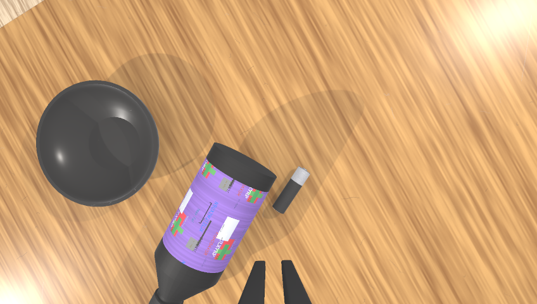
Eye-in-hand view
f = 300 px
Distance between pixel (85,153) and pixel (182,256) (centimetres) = 16.8
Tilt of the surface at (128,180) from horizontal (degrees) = 36
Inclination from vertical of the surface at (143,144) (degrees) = 62
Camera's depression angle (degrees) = 86
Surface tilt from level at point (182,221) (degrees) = 35
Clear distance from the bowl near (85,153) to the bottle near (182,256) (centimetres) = 4.1
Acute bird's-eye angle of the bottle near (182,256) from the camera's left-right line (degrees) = 61
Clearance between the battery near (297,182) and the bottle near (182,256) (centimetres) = 1.7
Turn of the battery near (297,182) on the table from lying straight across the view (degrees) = 57
